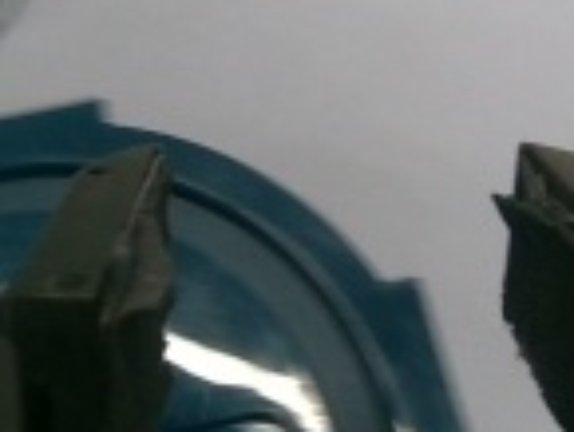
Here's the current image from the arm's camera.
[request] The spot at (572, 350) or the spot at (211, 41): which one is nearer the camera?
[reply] The spot at (572, 350) is the nearer one.
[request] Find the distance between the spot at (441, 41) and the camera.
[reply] Roughly 26.6 cm from the viewpoint.
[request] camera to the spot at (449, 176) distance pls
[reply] Approximately 24.9 cm.
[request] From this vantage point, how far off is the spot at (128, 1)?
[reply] 27.0 cm or so.
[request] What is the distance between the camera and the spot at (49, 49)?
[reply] 26.3 cm.
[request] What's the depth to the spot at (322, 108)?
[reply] About 25.6 cm.
